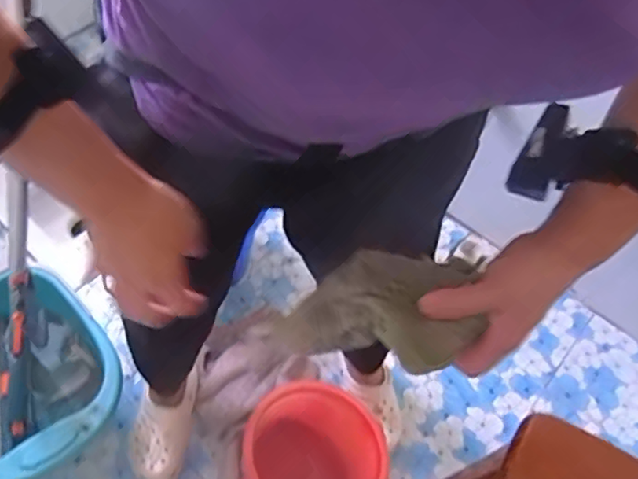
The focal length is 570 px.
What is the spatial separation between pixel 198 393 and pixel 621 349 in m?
0.91

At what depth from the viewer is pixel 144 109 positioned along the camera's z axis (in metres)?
0.46

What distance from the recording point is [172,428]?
0.98 metres

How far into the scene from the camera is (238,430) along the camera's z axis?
1030mm

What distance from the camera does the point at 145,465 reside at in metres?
0.95

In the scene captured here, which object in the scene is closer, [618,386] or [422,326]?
[422,326]

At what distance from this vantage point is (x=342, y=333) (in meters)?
0.52

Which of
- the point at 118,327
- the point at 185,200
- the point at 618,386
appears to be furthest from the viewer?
the point at 618,386

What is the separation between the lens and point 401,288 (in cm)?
45.6

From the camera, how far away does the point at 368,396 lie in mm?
1094

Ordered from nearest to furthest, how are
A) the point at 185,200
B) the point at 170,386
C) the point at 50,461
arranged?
the point at 185,200
the point at 50,461
the point at 170,386

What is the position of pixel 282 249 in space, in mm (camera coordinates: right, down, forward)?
(-87, 23, 1297)

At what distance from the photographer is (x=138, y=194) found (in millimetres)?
402

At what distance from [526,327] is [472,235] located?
3.174ft

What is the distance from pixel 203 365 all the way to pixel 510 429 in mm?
602

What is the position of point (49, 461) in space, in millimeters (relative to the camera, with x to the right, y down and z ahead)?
(-411, 340, 820)

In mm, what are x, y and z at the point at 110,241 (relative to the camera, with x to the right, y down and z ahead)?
(-152, 2, 397)

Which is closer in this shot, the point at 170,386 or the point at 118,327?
the point at 170,386

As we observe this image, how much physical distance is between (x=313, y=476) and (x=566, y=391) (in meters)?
0.55

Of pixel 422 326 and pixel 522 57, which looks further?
pixel 422 326

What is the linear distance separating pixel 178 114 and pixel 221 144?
4.9 centimetres

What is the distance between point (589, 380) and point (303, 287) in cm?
60.4

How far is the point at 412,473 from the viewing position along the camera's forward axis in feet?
3.63
